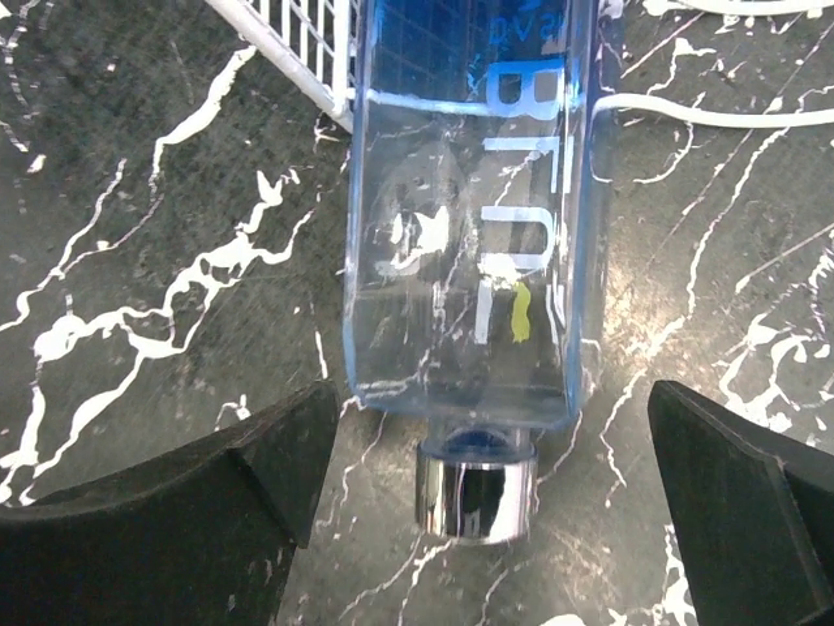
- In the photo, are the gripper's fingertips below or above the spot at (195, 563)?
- Above.
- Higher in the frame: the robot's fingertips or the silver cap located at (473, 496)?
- The robot's fingertips.
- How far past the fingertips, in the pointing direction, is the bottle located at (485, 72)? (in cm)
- 10.2 centimetres.
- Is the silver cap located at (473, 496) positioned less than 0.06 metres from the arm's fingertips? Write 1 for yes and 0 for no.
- 1
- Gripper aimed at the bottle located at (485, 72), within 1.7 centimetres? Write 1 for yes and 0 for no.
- 0
